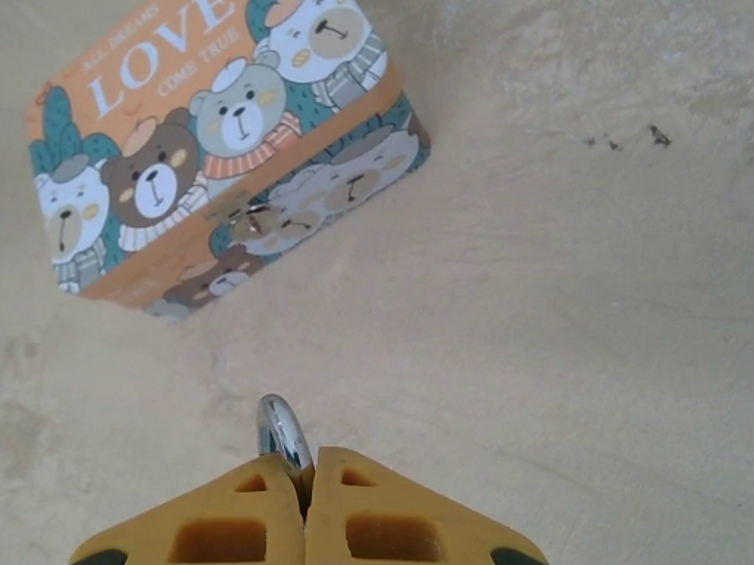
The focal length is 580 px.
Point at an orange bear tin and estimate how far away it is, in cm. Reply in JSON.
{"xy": [241, 113], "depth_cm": 24.1}
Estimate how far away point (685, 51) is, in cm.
23.9
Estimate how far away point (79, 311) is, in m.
0.355
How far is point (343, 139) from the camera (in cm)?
24.0
